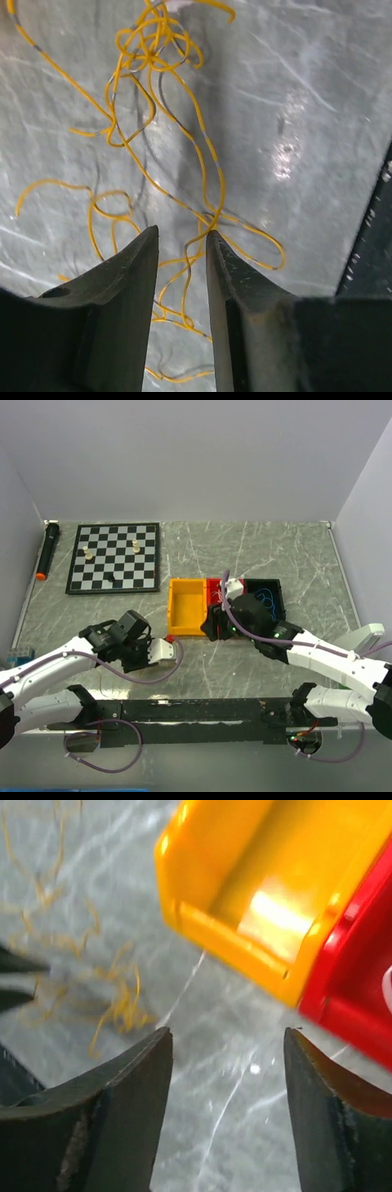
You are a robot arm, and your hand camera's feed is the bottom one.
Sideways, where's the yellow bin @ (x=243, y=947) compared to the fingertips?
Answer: Right by 0.6cm
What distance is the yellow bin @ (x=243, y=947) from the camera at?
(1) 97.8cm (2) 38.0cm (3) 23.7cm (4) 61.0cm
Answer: 3
